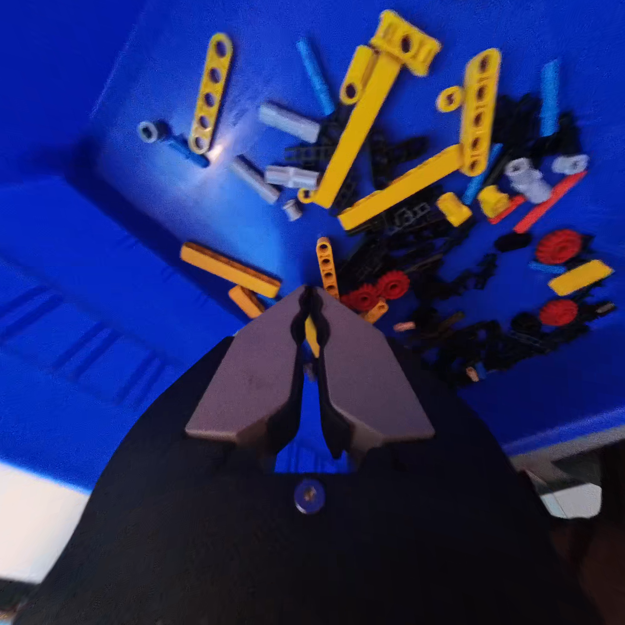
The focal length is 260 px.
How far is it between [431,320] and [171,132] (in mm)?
164

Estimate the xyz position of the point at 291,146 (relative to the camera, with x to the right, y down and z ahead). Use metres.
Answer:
(-0.009, -0.072, 0.114)

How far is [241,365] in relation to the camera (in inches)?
3.29

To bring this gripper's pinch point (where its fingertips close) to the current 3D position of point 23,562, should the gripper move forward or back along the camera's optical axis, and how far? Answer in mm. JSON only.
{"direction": "forward", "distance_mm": 551}

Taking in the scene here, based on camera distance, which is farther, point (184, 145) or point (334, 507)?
point (184, 145)

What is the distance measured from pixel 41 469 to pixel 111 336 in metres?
0.049

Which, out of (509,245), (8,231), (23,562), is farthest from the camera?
(23,562)

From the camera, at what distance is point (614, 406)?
142mm

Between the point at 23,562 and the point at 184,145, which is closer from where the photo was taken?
the point at 184,145

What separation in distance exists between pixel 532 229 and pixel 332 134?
0.109 meters

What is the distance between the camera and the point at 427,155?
11.3 cm

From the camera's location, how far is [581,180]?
0.380 ft

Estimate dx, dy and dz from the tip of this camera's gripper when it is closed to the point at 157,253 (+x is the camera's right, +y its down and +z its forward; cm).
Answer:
(-8.6, -1.8, -0.7)

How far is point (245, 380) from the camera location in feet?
0.258

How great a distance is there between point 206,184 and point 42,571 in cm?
128.8

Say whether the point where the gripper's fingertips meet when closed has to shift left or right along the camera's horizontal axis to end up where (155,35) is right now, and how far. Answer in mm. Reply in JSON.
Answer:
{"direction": "left", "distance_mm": 57}

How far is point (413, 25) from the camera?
91 mm

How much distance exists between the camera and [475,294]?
155 mm

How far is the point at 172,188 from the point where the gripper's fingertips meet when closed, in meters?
0.085

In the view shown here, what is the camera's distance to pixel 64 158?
116 mm

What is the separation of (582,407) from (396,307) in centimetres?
11.7

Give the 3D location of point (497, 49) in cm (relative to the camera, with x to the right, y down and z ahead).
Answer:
(6.6, -9.4, 9.3)

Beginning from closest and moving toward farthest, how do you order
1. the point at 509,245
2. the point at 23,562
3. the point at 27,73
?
1. the point at 27,73
2. the point at 509,245
3. the point at 23,562

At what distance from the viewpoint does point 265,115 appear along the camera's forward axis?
10.3 centimetres

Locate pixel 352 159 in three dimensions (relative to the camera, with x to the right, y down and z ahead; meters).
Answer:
(0.016, -0.064, 0.109)

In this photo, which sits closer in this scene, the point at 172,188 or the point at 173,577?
the point at 173,577

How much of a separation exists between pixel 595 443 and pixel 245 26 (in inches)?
15.60
